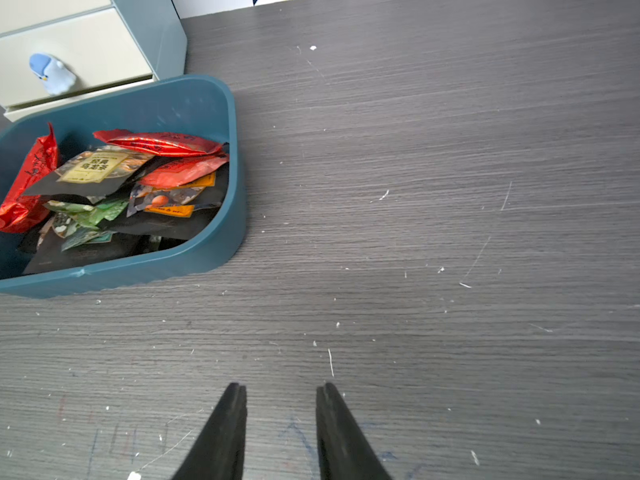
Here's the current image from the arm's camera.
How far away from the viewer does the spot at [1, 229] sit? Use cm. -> approx. 18.9 cm
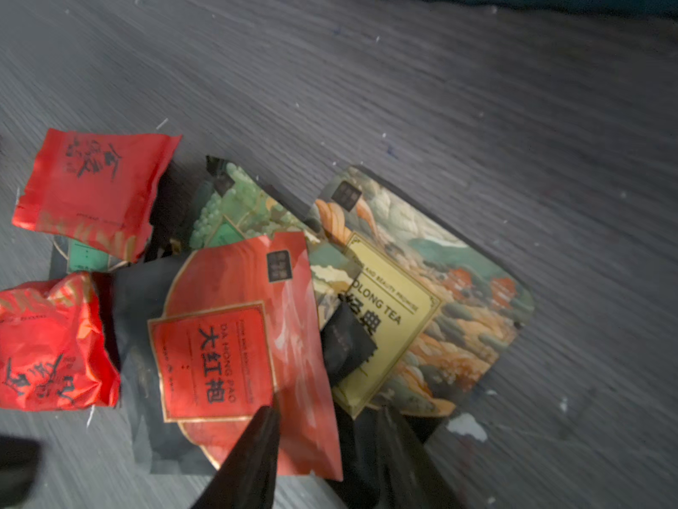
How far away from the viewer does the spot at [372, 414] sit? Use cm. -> approx. 9.2 cm
